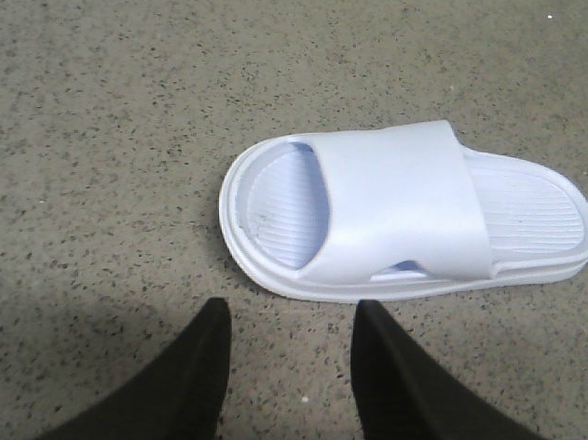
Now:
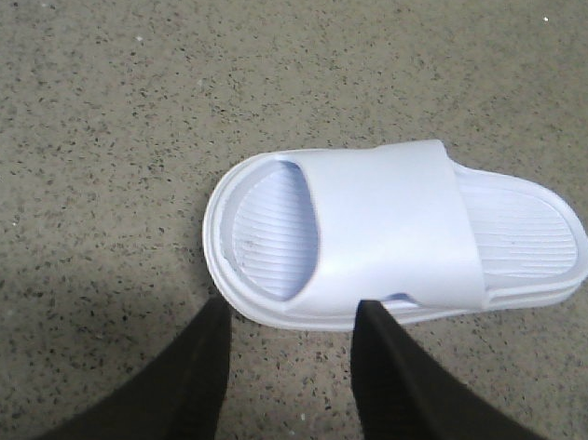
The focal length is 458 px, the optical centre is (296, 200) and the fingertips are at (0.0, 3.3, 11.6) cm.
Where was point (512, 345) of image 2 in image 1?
[522, 320]
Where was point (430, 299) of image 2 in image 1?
[438, 266]
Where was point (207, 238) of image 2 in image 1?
[223, 212]
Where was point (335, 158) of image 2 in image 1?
[346, 138]
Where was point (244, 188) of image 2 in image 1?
[258, 166]
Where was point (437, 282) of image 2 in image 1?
[445, 250]
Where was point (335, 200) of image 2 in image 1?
[346, 175]
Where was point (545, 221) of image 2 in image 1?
[552, 201]
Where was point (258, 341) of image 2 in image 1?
[272, 312]
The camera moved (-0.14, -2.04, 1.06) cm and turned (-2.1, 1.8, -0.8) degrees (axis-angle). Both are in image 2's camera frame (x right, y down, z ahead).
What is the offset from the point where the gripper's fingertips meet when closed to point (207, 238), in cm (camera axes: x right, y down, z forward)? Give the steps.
Match in image 1: (223, 212)
Lens distortion: small
Corrected for the turn = (223, 212) rotated by (2.1, -1.8, 0.8) degrees = (208, 194)
Disparity in y = 194 - 238 = -44 px
Pixels from centre = 194 - 200 = -6 px
Depth = (focal length * move down - pixels from centre * move ahead) / disparity = (458 * (-2.04) - (-6) * 1.06) / (-44) = (-934.32 - (-6.36)) / (-44) = -927.96 / (-44) = 21.1 cm
Right of the camera = (x - centre x) * depth / focal length = (207 - 296) * 21.1 / 458 = -4.1 cm
Down from the camera = (y - centre y) * depth / focal length = (238 - 200) * 21.1 / 458 = 1.8 cm
From the fingertips = (right, down, depth) - fingertips = (-4.1, 1.8, 21.1) - (0.0, 3.3, 11.6) = (-4.1, -1.5, 9.5) cm
Between the fingers? no
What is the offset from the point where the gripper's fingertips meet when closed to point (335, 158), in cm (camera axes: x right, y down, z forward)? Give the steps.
Match in image 1: (346, 138)
Lens distortion: small
Corrected for the turn = (346, 138) rotated by (2.1, -1.8, 0.8) degrees = (333, 122)
Disparity in y = 122 - 158 = -36 px
Pixels from centre = 122 - 200 = -78 px
Depth = (focal length * move down - pixels from centre * move ahead) / disparity = (458 * (-2.04) - (-78) * 1.06) / (-36) = (-934.32 - (-82.68)) / (-36) = -851.64 / (-36) = 23.7 cm
Right of the camera = (x - centre x) * depth / focal length = (335 - 296) * 23.7 / 458 = 2.0 cm
Down from the camera = (y - centre y) * depth / focal length = (158 - 200) * 23.7 / 458 = -2.2 cm
From the fingertips = (right, down, depth) - fingertips = (2.0, -2.2, 23.7) - (0.0, 3.3, 11.6) = (2.0, -5.5, 12.1) cm
Between the fingers? no
